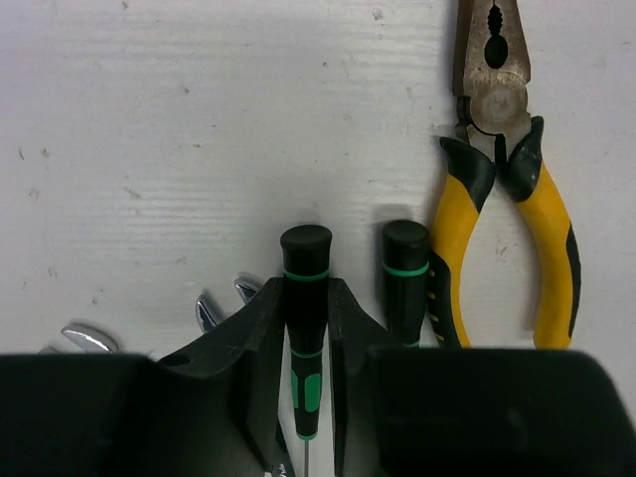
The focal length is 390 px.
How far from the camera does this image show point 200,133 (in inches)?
5.01

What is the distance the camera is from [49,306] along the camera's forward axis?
15.1 centimetres

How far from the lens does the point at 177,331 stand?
15.8 cm

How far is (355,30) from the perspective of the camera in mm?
117

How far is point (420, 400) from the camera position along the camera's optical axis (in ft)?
0.104

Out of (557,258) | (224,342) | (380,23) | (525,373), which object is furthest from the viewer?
(557,258)

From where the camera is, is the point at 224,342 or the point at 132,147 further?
the point at 132,147

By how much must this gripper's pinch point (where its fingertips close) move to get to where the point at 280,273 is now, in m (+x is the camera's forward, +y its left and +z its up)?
(0.000, 0.009, 0.005)

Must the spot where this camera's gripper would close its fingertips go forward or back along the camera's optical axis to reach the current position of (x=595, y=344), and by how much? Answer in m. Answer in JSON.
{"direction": "forward", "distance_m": 0.022}

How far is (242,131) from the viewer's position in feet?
0.419

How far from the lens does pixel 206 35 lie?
116mm

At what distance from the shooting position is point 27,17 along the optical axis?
0.112m

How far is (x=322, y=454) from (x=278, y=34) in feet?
0.609

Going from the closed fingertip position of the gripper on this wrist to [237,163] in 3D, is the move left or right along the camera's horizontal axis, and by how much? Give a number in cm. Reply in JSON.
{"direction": "left", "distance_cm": 2.3}

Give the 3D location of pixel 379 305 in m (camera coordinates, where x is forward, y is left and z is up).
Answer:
(0.158, -0.024, -0.025)

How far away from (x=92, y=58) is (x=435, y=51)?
0.106 meters

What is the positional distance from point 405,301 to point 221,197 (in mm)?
76

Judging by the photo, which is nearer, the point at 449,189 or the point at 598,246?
the point at 449,189

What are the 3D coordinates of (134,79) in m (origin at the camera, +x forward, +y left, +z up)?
(0.120, 0.058, 0.051)

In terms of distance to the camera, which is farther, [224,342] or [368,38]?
[368,38]

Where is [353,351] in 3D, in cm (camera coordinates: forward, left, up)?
(7.8, -0.7, -2.2)

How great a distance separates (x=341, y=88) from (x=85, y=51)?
0.258 feet

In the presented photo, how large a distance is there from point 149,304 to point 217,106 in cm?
8.1

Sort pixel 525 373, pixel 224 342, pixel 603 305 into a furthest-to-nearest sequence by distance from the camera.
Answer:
pixel 603 305 > pixel 224 342 > pixel 525 373

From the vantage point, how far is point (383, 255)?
142 mm

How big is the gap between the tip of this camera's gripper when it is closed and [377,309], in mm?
32
